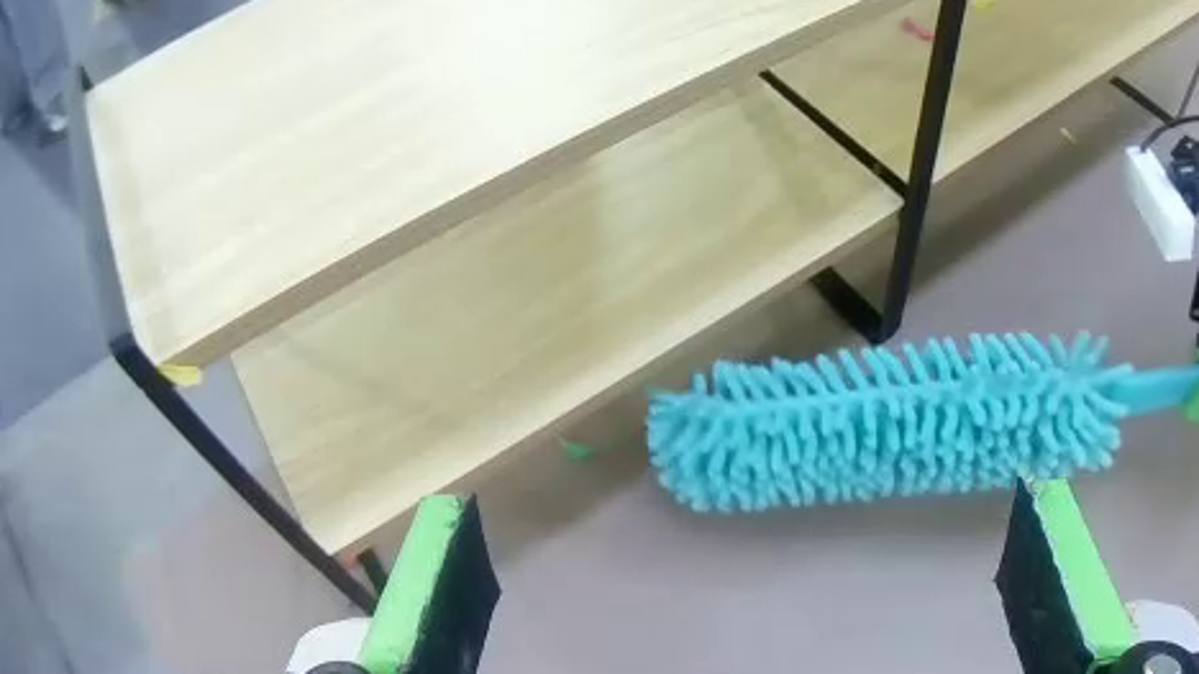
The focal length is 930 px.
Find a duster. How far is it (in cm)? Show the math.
Position in the image: (885, 419)
Endpoints: (921, 344), (936, 495)
Size in the image = sqrt((936 - 921)^2 + (495 - 344)^2) = 152 px
Real size: about 9.0 cm
Distance = focal length * real size / size in the image = 930 * 9.0 / 152 = 55.1 cm
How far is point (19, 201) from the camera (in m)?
1.778
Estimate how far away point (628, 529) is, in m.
0.613
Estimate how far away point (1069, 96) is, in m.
0.633
